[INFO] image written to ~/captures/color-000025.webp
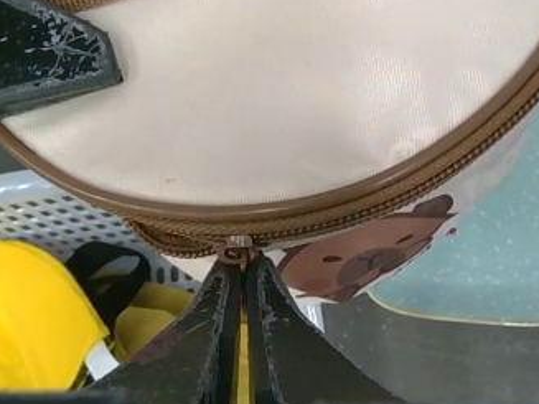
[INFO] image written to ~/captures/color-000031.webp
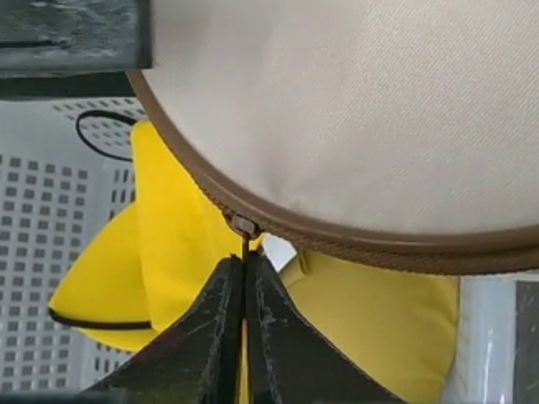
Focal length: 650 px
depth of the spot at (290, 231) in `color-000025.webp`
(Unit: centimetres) 13.8 centimetres
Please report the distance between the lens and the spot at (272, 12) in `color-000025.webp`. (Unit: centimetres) 14.0 centimetres
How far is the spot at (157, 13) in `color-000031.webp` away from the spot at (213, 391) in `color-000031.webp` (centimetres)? 9.5 centimetres
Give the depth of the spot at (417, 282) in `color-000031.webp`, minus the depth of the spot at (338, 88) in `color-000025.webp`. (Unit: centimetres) 21.9 centimetres
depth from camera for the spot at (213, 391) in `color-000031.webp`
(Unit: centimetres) 7.7 centimetres
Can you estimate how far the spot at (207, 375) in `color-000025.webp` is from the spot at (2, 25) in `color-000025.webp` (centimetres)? 9.7 centimetres
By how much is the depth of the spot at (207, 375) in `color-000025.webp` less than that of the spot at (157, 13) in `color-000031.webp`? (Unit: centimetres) 6.1 centimetres
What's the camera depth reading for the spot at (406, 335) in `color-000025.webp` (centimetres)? 39.3 centimetres
